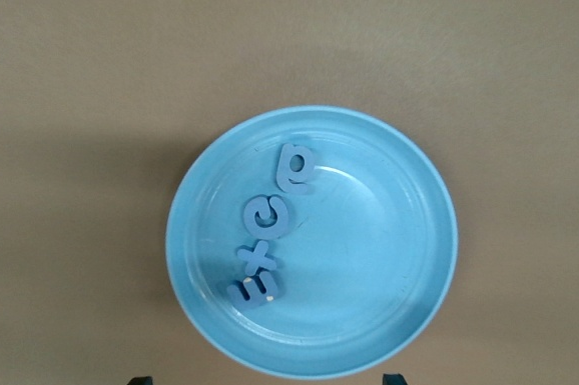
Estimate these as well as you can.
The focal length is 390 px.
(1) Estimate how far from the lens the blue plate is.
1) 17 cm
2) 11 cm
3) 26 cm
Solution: 3
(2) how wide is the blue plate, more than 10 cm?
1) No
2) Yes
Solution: 2
